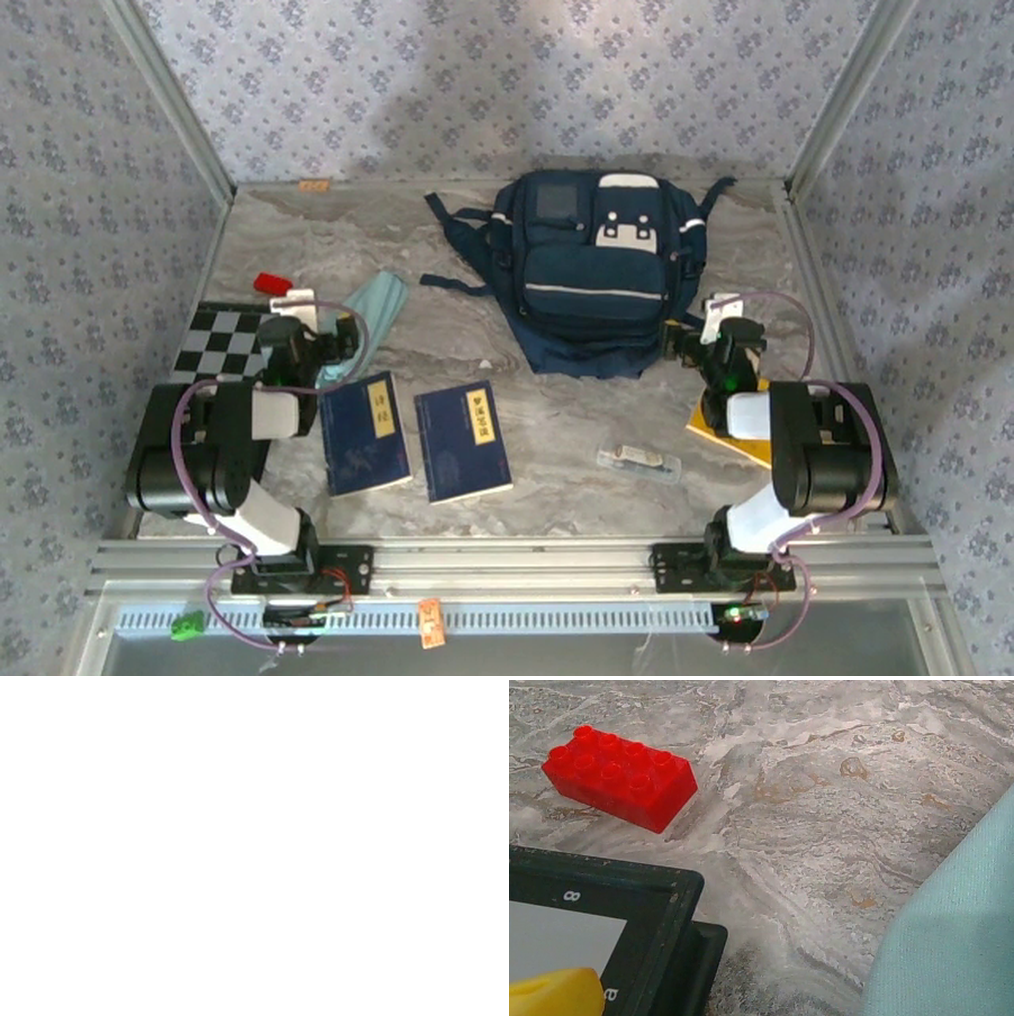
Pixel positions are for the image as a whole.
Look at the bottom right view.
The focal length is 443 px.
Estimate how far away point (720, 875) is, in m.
0.186
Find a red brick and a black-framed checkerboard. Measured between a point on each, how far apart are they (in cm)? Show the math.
Red brick: at (619, 775), depth ≈ 19.8 cm
Black-framed checkerboard: at (550, 938), depth ≈ 12.7 cm
Difference across the image ≈ 5.7 cm
Depth difference = 19.8 - 12.7 = 7.1 cm
Total distance = √(difference across the image² + depth difference²) = √(5.7² + 7.1²) = 9.1 cm
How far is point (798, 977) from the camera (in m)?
0.158
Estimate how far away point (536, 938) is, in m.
0.127
